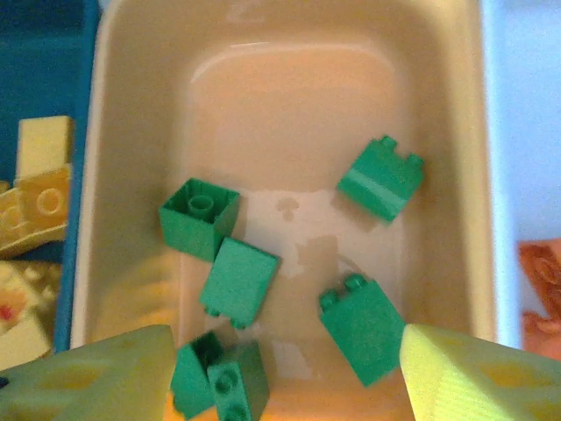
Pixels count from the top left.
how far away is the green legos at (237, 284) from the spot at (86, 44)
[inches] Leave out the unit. 5
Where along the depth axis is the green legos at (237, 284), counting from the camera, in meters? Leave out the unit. 0.18
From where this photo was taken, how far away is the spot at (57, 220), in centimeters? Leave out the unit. 17
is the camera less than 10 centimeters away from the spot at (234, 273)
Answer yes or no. no
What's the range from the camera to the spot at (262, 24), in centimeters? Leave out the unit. 19
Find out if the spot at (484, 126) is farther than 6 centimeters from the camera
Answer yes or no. yes
